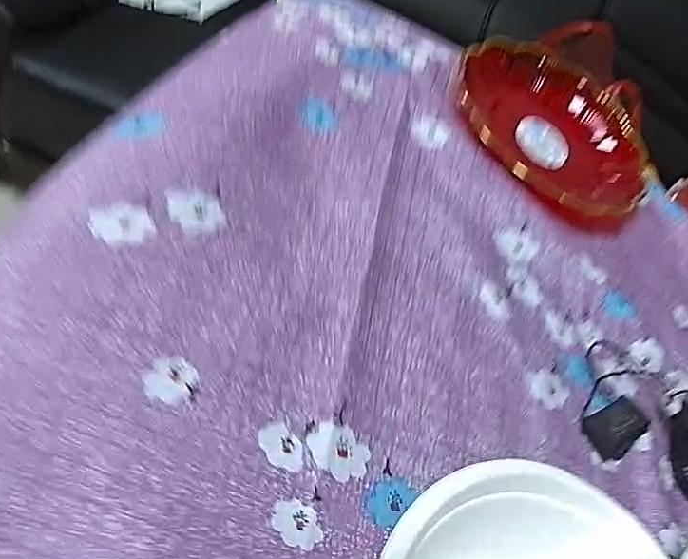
Q: In this image, which is closer: the point at (477, 188) or the point at (394, 333)? Reply in plain English.
A: For the point at (477, 188) versus the point at (394, 333), closer to the camera is the point at (394, 333).
Q: Estimate the distance from the camera to the point at (473, 94). Reply in plain English.
A: The point at (473, 94) sits 381 millimetres from the camera.
Q: which is nearer, the point at (519, 149) or the point at (38, 492)
Reply in plain English.
A: Comparing how far the point at (519, 149) and the point at (38, 492) are from the camera, the nearer is the point at (38, 492).
Q: Depth order question: does the point at (650, 504) come after the point at (653, 140) going away from the camera?
A: nope
Q: Estimate the real-world distance between the point at (653, 140) and the point at (473, 94). Reply in plain English.
A: The point at (653, 140) and the point at (473, 94) are 959 millimetres apart.
